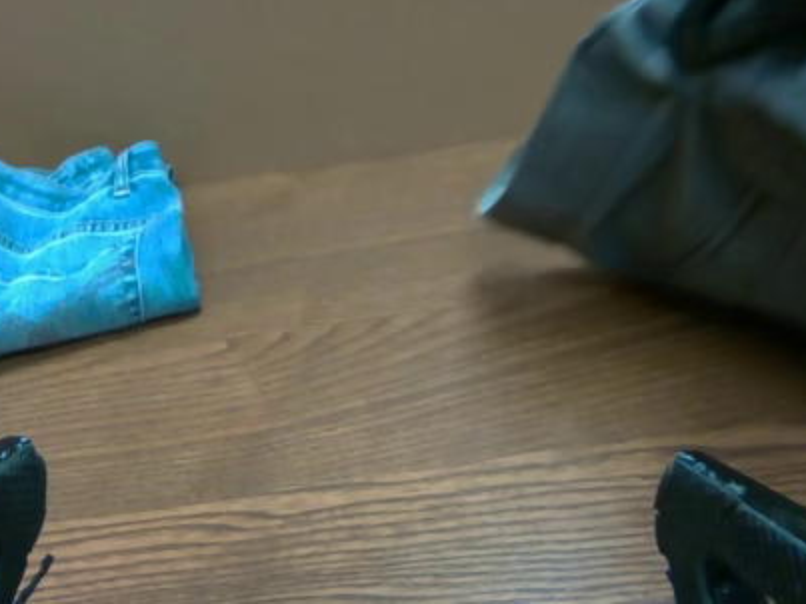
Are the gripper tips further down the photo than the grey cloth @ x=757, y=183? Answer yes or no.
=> yes
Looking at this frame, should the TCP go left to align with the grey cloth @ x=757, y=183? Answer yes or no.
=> no
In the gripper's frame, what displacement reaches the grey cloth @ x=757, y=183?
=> right: 16.5 cm, down: 2.2 cm and forward: 18.0 cm
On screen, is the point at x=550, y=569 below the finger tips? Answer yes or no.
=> yes
